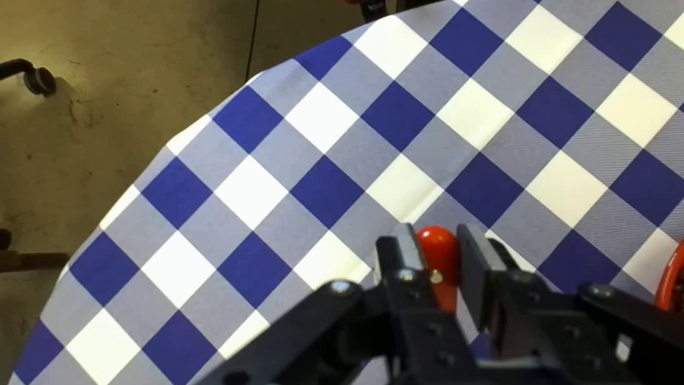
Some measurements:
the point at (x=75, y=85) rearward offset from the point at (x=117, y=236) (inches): 33.5
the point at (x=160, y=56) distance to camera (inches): 47.4
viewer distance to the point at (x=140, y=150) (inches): 46.0
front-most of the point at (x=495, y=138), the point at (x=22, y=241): point at (x=495, y=138)
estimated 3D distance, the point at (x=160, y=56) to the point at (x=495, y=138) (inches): 42.6
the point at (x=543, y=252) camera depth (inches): 13.2
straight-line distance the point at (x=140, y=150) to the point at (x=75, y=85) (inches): 10.3
